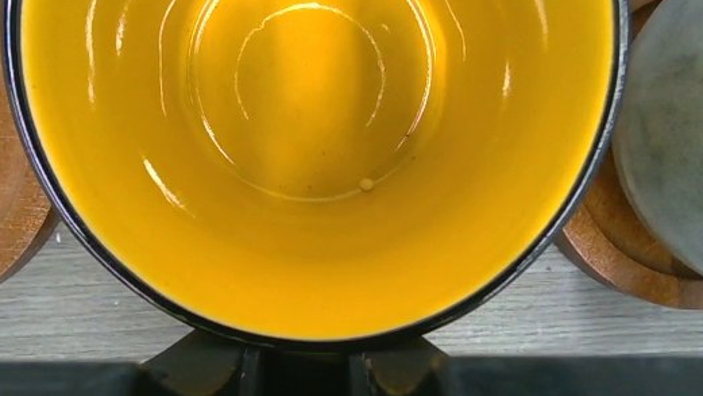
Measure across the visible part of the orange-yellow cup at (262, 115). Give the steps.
Physical size ≈ 9.6 cm
Endpoints: (16, 115), (613, 115)
Size in pixels = 613 − 16 = 597 px
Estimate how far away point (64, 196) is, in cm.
8.6
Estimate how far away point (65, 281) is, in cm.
17.1
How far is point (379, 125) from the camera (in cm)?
13.6
